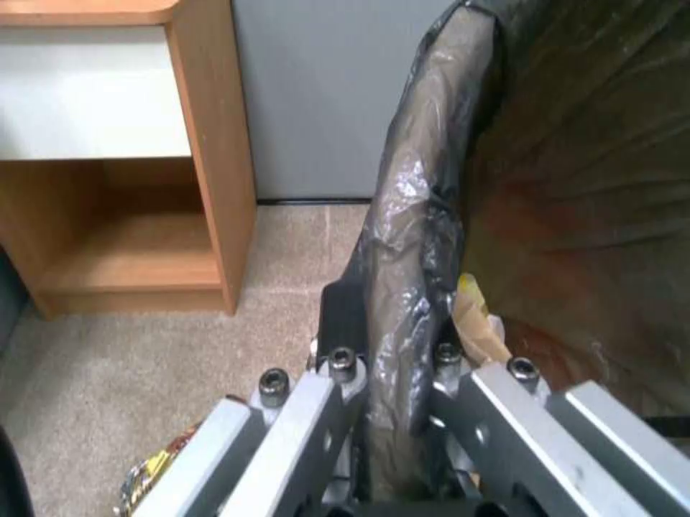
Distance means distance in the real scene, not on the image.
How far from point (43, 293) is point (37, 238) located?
8.0 centimetres

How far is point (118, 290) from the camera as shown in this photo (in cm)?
68.9

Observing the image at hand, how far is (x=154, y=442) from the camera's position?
563 millimetres

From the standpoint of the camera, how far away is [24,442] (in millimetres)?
558

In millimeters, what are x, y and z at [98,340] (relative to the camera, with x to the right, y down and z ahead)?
(-474, 115, 680)

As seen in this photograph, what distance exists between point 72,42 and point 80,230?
0.417 metres

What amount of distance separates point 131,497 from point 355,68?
28.50 inches

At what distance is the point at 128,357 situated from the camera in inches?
25.95

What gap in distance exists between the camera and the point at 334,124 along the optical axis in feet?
2.796

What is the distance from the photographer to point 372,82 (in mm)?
798

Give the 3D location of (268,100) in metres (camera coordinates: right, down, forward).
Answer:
(-0.173, -0.288, 0.825)

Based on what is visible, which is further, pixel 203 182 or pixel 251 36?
pixel 251 36

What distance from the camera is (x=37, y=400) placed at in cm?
60.3

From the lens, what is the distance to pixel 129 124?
52.0 cm

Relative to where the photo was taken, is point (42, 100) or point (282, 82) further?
point (282, 82)

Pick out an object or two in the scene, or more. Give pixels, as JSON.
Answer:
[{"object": "wrapper", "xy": [154, 467]}]

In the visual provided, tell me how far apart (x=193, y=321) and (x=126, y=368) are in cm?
13.2

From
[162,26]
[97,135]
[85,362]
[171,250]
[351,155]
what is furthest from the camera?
[351,155]
